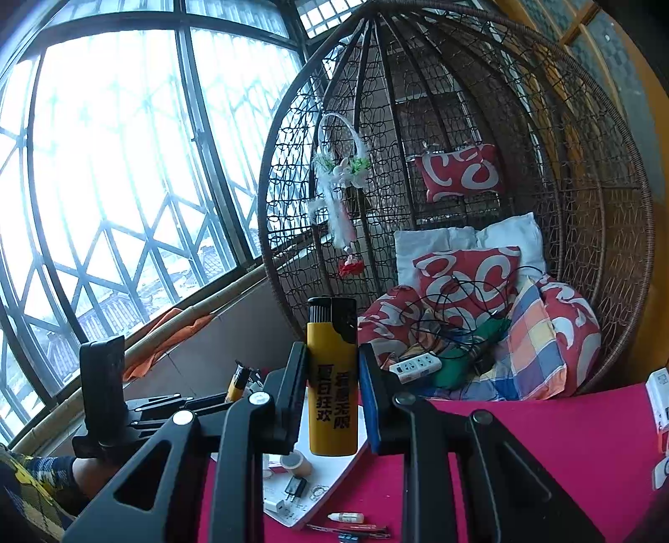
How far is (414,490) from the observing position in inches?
1.63

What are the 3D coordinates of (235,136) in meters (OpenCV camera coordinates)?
(-0.449, -0.666, 0.984)

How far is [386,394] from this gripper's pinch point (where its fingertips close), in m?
0.052

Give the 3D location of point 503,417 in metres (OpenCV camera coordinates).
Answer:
(0.342, 0.273, 0.377)

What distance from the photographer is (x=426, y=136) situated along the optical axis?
2.555 ft

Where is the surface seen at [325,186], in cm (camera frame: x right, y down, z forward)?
(-2.0, -25.3, 65.4)

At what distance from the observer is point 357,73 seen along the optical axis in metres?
0.535

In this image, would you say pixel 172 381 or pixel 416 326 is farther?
pixel 416 326

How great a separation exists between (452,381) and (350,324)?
557 millimetres

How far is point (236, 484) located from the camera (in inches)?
1.63

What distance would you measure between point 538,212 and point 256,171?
3.938 feet

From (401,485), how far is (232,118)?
141.9 centimetres

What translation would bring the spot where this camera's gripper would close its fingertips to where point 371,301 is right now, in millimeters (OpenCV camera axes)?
(136, 37, 787)

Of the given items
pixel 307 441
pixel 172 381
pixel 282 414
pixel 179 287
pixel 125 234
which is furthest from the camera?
pixel 179 287

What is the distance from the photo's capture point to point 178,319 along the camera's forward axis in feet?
2.029

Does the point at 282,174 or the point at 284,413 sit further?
the point at 282,174

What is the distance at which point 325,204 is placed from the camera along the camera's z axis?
75.2 centimetres

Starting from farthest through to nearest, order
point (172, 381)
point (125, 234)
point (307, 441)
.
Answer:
1. point (125, 234)
2. point (172, 381)
3. point (307, 441)

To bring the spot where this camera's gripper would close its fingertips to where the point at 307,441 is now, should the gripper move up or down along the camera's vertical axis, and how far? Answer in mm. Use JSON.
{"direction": "down", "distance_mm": 325}

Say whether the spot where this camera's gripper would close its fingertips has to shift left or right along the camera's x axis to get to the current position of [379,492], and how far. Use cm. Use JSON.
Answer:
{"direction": "right", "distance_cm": 8.2}

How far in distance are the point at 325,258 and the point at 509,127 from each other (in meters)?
0.814

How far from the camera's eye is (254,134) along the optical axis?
1.074m

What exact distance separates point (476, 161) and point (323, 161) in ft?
1.672

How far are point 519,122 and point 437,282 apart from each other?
2.189 feet

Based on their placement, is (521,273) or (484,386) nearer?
(484,386)

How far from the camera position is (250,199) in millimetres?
1084

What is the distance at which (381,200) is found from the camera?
3.140 ft
